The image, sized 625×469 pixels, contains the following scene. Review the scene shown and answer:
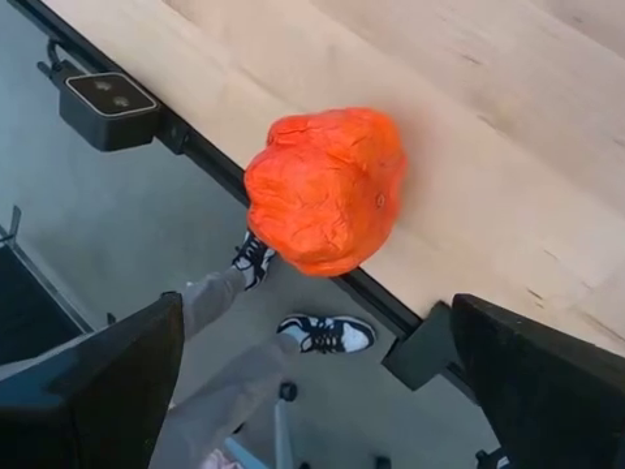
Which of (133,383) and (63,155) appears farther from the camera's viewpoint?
(63,155)

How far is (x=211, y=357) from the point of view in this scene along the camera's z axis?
5.250ft

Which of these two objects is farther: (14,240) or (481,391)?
(14,240)

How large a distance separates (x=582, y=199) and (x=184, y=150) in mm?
234

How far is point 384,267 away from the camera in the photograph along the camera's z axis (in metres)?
0.246

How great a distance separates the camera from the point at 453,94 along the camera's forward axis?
0.201 meters

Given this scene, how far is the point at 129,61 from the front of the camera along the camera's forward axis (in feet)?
0.943

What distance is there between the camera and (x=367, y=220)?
0.179 m

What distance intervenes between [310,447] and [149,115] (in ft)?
4.961

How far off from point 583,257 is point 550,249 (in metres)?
0.014

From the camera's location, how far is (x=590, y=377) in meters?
0.068

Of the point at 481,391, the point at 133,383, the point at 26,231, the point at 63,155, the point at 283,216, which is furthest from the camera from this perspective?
the point at 26,231

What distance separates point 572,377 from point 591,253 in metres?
0.151

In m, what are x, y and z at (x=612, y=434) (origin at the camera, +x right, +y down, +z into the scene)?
(0.044, 0.029, 0.065)

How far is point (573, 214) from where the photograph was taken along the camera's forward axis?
195 millimetres

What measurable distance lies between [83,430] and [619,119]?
21.0cm

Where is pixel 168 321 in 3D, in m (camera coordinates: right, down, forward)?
(-0.031, 0.019, 0.089)

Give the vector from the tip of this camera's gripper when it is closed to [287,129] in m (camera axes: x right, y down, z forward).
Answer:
(-0.014, -0.064, 0.072)

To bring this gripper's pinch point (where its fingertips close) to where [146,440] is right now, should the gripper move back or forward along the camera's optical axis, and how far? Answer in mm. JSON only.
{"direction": "back", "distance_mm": 30}

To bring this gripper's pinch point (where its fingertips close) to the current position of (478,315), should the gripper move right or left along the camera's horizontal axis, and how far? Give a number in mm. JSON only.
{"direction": "right", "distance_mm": 34}

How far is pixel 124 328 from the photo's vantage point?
7.9 centimetres

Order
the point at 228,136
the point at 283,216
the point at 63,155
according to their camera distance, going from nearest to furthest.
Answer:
the point at 283,216 < the point at 228,136 < the point at 63,155

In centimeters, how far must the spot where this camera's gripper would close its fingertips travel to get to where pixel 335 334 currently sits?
109.6

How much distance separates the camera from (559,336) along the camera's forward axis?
0.083 metres

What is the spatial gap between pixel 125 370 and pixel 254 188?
0.397 ft

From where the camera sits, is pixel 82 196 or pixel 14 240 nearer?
pixel 82 196

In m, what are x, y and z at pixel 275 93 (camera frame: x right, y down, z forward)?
(-0.022, -0.082, 0.243)
